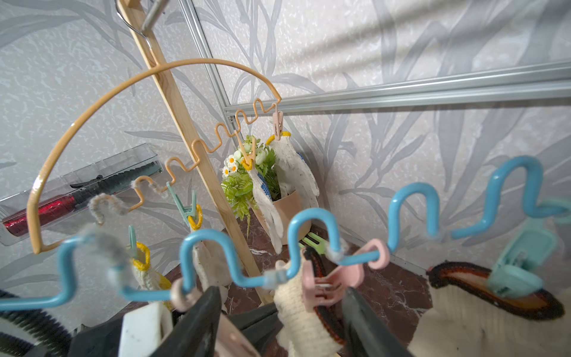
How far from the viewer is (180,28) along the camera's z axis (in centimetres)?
65.5

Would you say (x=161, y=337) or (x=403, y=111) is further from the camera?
(x=403, y=111)

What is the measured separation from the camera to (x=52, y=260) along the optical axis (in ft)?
1.869

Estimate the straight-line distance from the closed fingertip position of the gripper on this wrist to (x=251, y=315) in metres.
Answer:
0.112

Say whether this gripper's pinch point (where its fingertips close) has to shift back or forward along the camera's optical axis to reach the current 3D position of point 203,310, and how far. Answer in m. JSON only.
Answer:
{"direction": "back", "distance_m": 0.018}

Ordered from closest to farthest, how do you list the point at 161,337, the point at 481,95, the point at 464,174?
the point at 161,337 → the point at 481,95 → the point at 464,174

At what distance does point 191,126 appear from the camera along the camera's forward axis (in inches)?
12.29

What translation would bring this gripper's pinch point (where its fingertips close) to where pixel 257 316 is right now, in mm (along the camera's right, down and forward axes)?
(-20, 65, 86)

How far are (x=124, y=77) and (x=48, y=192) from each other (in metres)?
0.355

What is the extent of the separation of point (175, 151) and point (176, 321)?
0.638m

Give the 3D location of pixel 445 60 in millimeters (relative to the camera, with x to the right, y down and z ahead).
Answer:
(240, -160, 290)

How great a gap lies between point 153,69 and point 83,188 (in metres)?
0.445

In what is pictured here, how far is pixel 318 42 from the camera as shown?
0.414 metres

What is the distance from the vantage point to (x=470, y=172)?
33.4cm

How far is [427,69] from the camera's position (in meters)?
0.309

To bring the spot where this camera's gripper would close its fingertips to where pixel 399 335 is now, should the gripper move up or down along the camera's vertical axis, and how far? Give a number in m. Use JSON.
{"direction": "down", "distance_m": 0.228}

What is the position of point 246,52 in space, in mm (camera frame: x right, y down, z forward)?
(-92, -341, 578)

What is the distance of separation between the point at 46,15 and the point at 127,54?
157 mm

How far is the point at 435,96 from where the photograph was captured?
0.287m

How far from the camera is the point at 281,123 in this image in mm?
456

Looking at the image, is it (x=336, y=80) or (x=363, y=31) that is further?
(x=336, y=80)

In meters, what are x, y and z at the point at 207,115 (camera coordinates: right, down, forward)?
(-0.269, -0.227, 0.761)

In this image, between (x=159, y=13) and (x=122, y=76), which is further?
(x=122, y=76)

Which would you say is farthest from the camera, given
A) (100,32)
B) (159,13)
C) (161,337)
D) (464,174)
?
(100,32)

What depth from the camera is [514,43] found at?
9.41 inches

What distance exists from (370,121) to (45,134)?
0.796 m

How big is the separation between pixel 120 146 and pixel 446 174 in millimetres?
834
